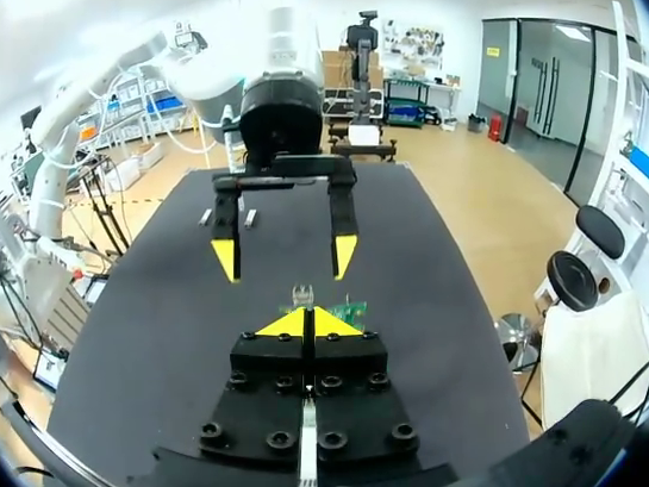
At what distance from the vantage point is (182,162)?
262.7cm

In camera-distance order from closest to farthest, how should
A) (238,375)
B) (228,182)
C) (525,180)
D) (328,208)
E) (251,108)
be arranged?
(238,375)
(251,108)
(228,182)
(328,208)
(525,180)

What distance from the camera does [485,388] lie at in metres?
0.23

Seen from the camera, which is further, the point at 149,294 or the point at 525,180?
the point at 525,180

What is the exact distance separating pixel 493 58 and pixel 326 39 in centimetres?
277.2

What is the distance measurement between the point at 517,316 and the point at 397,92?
3.46 meters

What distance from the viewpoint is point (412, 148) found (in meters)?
2.72

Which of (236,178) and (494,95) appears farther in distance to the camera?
(494,95)

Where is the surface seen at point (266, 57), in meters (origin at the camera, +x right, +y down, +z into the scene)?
(-0.061, -0.194, 0.206)

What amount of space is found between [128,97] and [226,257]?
5.24 m

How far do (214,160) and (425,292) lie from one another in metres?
2.73

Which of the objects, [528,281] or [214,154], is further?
[214,154]

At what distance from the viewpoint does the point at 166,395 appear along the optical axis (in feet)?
0.76

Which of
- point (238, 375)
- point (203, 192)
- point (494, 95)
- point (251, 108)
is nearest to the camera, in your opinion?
point (238, 375)

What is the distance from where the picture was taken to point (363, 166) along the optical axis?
675mm

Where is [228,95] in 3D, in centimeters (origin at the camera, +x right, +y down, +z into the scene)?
(-13.2, -19.8, 28.1)

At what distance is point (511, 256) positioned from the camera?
1.40 m

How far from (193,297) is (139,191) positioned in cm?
264.9

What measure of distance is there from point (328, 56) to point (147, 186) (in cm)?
273.2

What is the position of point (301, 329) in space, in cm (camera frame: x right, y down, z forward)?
(-0.9, 3.4, 9.4)

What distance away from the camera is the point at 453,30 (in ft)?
8.23

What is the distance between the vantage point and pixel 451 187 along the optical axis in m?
2.06

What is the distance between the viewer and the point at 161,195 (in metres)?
2.06
